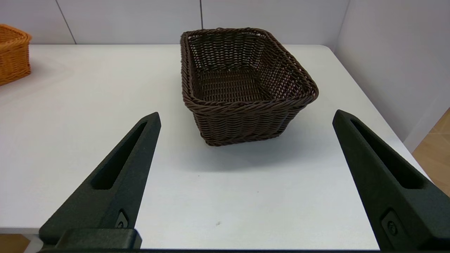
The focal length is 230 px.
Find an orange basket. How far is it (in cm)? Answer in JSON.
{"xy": [14, 38], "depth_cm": 54.1}
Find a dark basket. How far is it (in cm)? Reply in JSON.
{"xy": [249, 86], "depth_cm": 48.8}
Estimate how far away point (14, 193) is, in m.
0.302
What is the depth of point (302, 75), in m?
0.345
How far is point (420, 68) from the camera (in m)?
0.373
